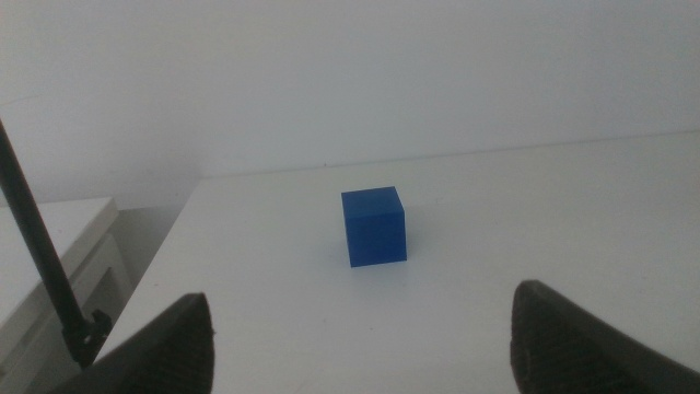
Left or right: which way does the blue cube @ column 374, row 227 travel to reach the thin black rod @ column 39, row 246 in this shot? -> Left.
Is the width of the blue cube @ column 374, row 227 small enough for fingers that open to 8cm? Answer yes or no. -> Yes.
